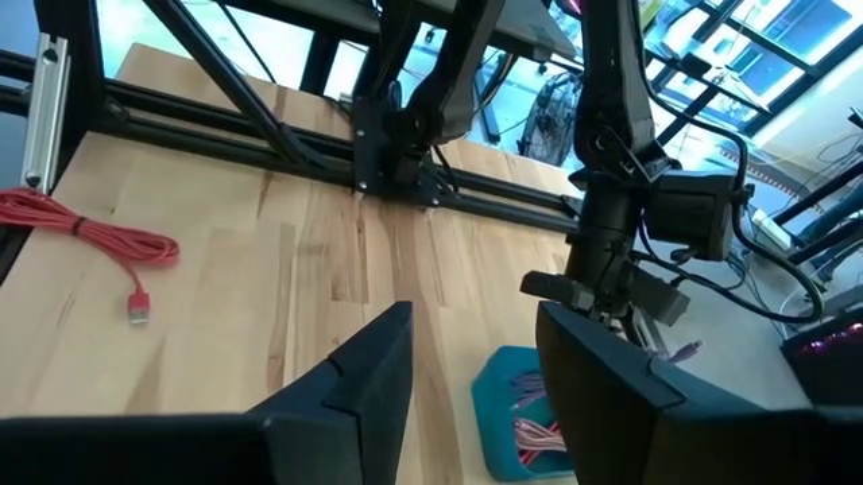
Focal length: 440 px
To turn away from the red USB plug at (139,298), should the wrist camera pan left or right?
right
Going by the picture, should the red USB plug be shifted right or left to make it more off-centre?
left
